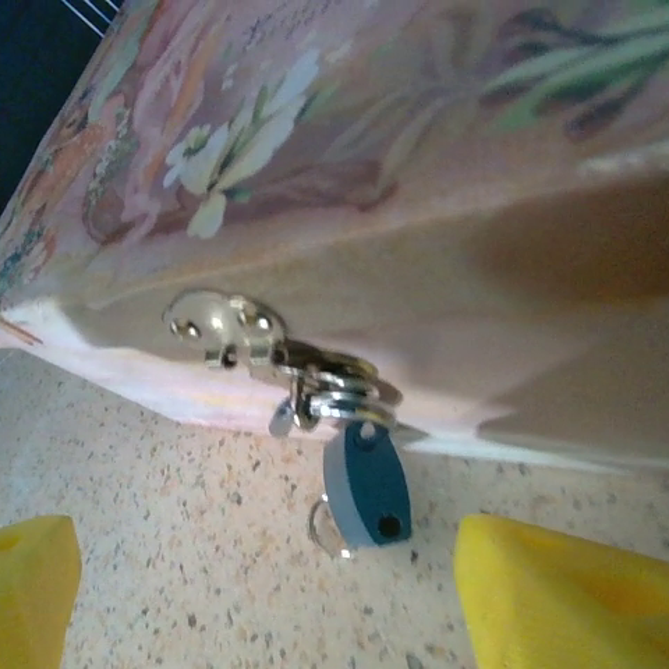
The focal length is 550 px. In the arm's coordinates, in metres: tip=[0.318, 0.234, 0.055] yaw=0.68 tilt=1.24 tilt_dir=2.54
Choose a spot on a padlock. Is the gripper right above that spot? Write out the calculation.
Padlock: at (367, 488)
Spot straight below the gripper: (401, 594)
Error right in the picture ≈ 0.009 m (as if seen from straight overhead; perspective puts the point's pixel left of the landing spot)
Error up in the picture ≈ 0.013 m
Picture right, in the arm's axes = (cos(yaw), sin(yaw)) = (cos(0.68), sin(0.68)) = (0.778, 0.629)
Picture up, in the arm's axes = (-sin(yaw), cos(yaw)) = (-0.629, 0.778)
Move = error right × picture right + error up × picture up = 0.009 × (0.778, 0.629) + 0.013 × (-0.629, 0.778) = (-0.001, 0.016) m
Goal = tip + move = (0.318, 0.234) + (-0.001, 0.016) = (0.317, 0.250) m
Length of the move = √((-0.001)² + 0.016²) = 0.016 m
Lined up (within 0.02 m)? 0.016 < 0.02, so yes
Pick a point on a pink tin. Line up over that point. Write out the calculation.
Pink tin: at (395, 126)
Spot straight below the gripper: (401, 594)
Error right in the picture ≈ 0.051 m
Error up in the picture ≈ 0.023 m
Picture right, in the arm's axes = (cos(yaw), sin(yaw)) = (cos(0.68), sin(0.68)) = (0.778, 0.629)
Picture up, in the arm's axes = (-sin(yaw), cos(yaw)) = (-0.629, 0.778)
Move = error right × picture right + error up × picture up = 0.051 × (0.778, 0.629) + 0.023 × (-0.629, 0.778) = (0.025, 0.050) m
Goal = tip + move = (0.318, 0.234) + (0.025, 0.050) = (0.343, 0.284) m
Length of the move = √(0.025² + 0.050²) = 0.056 m
Lined up to begin with (within 0.02 m)? 0.056 ≥ 0.02, so no
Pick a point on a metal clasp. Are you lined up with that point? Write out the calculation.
Metal clasp: at (229, 333)
Spot straight below the gripper: (401, 594)
Error right in the picture ≈ 0.015 m (as if seen from straight overhead; perspective puts the point's pixel left of the landing spot)
Error up in the picture ≈ 0.021 m
Picture right, in the arm's axes = (cos(yaw), sin(yaw)) = (cos(0.68), sin(0.68)) = (0.778, 0.629)
Picture up, in the arm's axes = (-sin(yaw), cos(yaw)) = (-0.629, 0.778)
Move = error right × picture right + error up × picture up = 0.015 × (0.778, 0.629) + 0.021 × (-0.629, 0.778) = (-0.002, 0.026) m
Goal = tip + move = (0.318, 0.234) + (-0.002, 0.026) = (0.316, 0.260) m
Length of the move = √((-0.002)² + 0.026²) = 0.026 m
Lined up (within 0.02 m)? 0.026 ≥ 0.02, so no
